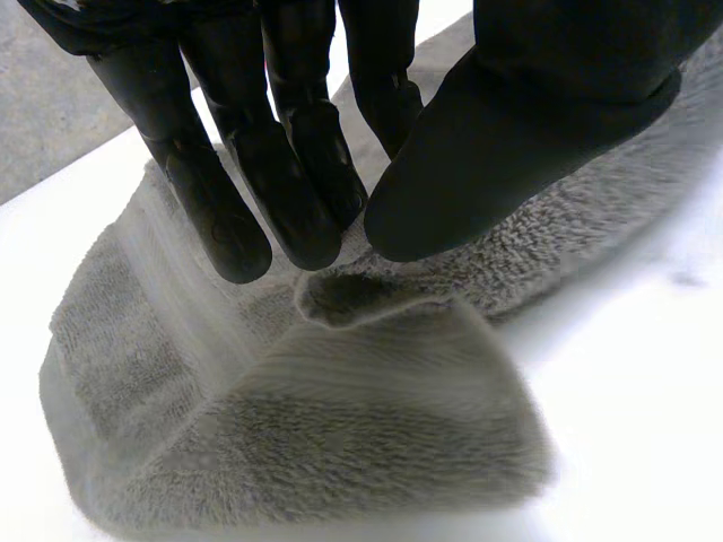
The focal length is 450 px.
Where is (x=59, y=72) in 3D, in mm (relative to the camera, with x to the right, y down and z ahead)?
(-389, -259, 563)

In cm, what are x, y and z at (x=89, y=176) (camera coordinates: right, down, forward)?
(-34.5, -12.4, 55.6)

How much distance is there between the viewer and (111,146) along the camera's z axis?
1.987 ft

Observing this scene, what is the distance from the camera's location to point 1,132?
55.2 centimetres

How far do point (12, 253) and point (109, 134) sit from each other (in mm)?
232

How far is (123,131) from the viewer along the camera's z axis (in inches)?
24.74

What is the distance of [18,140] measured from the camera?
0.56 meters

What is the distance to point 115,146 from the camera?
1.970 ft

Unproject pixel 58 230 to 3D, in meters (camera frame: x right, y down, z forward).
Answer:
(-0.331, -0.048, 0.478)

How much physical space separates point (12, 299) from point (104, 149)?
288 millimetres

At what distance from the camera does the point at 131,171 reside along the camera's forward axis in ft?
1.75

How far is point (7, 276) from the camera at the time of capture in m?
0.43

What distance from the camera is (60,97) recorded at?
0.57 m

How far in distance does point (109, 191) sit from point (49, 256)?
4.31 inches

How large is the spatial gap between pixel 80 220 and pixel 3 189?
19.2 cm

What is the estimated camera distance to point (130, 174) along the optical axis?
1.735 ft
